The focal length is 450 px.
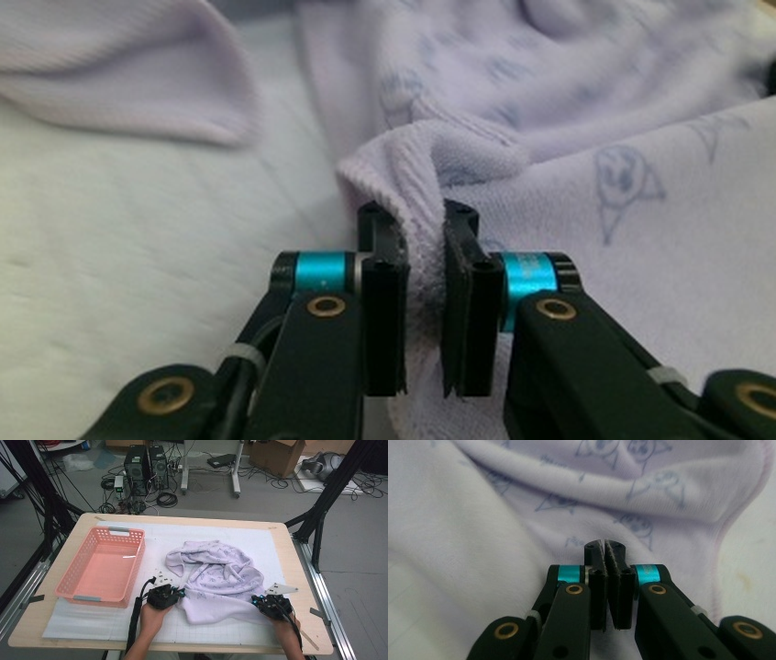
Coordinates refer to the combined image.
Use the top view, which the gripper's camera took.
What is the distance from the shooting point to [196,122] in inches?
5.53

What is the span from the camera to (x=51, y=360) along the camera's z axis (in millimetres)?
94

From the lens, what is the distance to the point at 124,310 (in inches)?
4.07

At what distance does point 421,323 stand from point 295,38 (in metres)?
0.137

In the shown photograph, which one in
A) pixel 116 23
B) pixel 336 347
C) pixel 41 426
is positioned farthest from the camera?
pixel 116 23

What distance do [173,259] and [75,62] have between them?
71 millimetres

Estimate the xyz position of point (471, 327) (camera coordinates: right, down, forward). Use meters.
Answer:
(0.014, 0.019, 0.079)

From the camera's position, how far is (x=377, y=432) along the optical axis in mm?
85

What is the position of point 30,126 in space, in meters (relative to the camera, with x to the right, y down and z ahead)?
(-0.105, -0.027, 0.125)

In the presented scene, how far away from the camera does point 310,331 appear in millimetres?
65

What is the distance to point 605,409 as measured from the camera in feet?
0.175

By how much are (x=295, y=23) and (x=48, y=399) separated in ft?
0.513

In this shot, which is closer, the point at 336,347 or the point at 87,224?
the point at 336,347

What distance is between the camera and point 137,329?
0.102 metres

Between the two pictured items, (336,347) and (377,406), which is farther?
(377,406)

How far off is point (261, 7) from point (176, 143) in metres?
0.083

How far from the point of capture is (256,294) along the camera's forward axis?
11.4cm

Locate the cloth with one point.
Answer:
[424,174]
